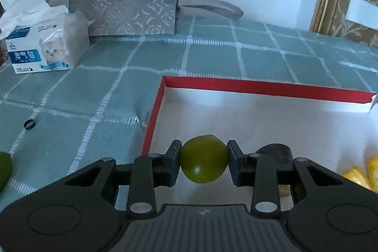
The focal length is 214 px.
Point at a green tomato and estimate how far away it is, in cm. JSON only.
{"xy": [205, 162], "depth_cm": 12.5}
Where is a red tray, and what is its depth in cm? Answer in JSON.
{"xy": [263, 87], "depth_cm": 24.1}
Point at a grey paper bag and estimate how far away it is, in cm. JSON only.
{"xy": [112, 4], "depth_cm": 34.6}
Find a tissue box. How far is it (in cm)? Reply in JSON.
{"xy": [47, 41], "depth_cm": 24.0}
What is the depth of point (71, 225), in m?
0.045
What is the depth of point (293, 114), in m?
0.246
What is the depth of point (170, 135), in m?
0.205
